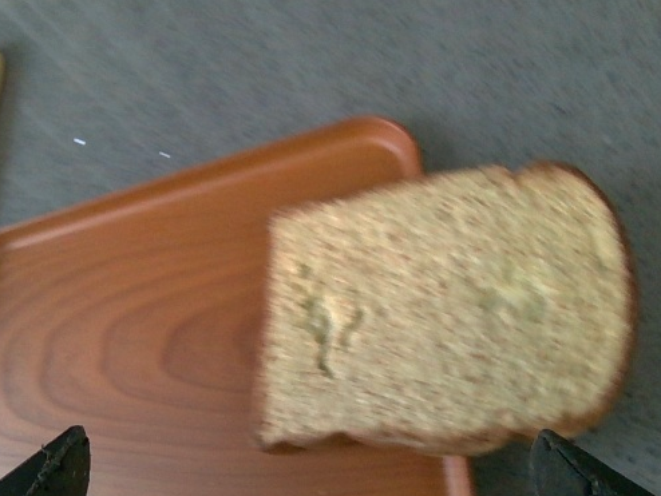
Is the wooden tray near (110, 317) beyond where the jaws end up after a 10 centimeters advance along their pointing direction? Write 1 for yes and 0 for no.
1
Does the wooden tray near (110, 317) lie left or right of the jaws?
left
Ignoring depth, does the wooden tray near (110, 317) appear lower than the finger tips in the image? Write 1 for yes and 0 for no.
0
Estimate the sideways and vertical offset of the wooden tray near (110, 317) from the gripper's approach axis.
10.1 centimeters to the left, 8.4 centimeters down
